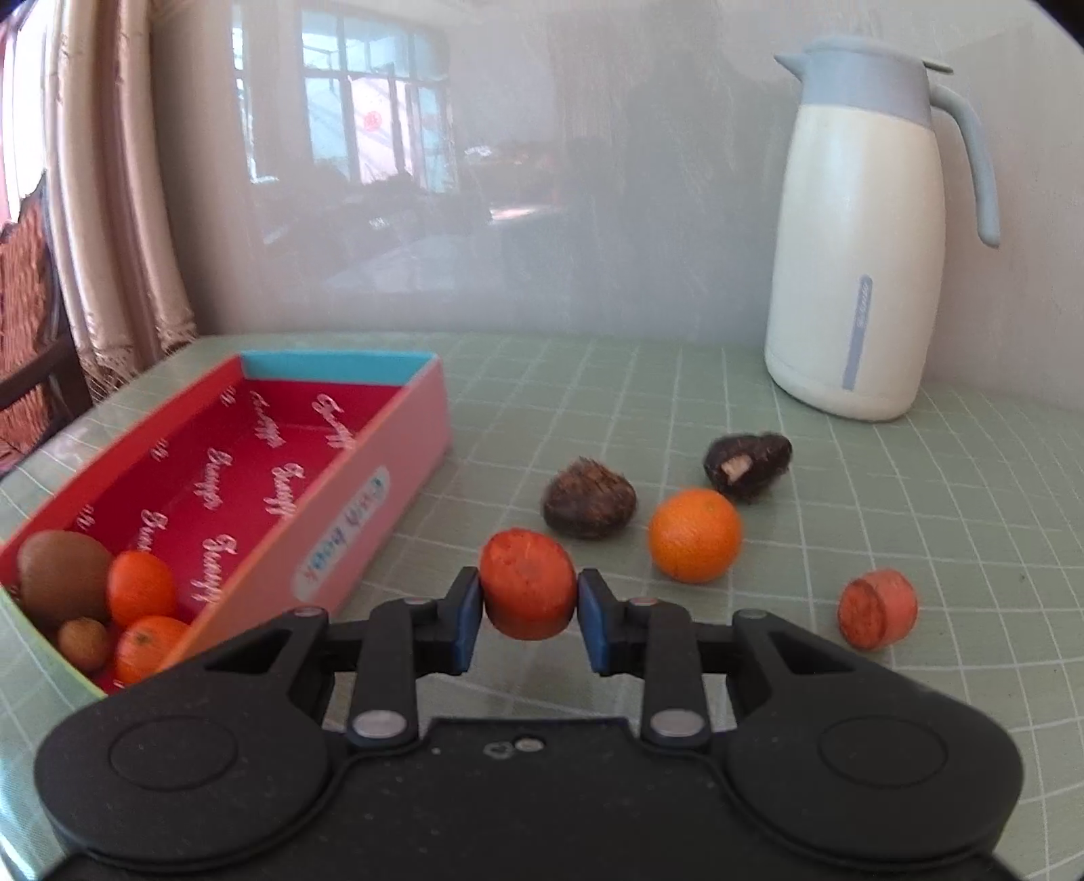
Could you tell me the width of the orange carrot chunk at pixel [528, 576] in cm?
Answer:
2.3 centimeters
So how far away from us is the white thermos jug in this picture in cm?
Answer:
23.1 centimeters
The orange carrot chunk at pixel [528, 576] and the tangerine at pixel [694, 533]: which of them is farther from the lens?
Answer:
the tangerine
